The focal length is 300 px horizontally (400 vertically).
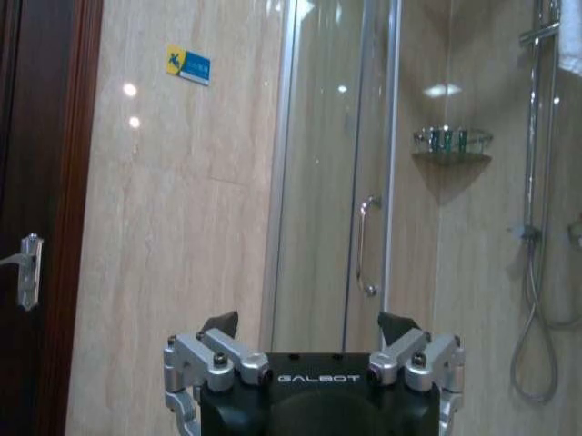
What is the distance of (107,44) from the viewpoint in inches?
31.07

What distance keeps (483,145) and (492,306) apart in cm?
49.7

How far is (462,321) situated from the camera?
1284 mm

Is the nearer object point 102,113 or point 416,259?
point 102,113

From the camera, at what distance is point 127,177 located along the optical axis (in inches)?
31.90

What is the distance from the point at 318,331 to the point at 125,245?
0.550 metres

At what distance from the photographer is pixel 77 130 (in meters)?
0.744

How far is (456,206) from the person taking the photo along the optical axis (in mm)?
1342

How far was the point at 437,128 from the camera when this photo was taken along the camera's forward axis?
4.558 ft

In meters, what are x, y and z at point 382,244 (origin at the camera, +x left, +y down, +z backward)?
(-0.183, 0.036, -0.614)

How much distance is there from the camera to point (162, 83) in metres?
0.850

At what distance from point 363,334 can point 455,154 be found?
0.959m

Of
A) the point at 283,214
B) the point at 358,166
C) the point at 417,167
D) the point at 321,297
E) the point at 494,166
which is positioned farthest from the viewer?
the point at 417,167

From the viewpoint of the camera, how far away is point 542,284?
3.388 feet

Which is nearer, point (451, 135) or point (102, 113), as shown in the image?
point (102, 113)

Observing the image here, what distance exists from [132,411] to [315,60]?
0.920 m

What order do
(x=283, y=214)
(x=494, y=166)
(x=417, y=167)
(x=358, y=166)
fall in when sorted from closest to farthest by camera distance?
(x=358, y=166) → (x=283, y=214) → (x=494, y=166) → (x=417, y=167)

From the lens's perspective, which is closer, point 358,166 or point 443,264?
point 358,166

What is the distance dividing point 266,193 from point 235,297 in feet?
0.912

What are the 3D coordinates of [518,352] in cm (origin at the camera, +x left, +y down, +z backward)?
(-82.6, 36.3, -108.4)

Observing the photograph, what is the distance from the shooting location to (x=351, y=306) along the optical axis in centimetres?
64.5

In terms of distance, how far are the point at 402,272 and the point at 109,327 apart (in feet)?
3.651

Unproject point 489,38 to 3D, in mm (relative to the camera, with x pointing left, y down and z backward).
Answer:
(-835, -586, -1263)
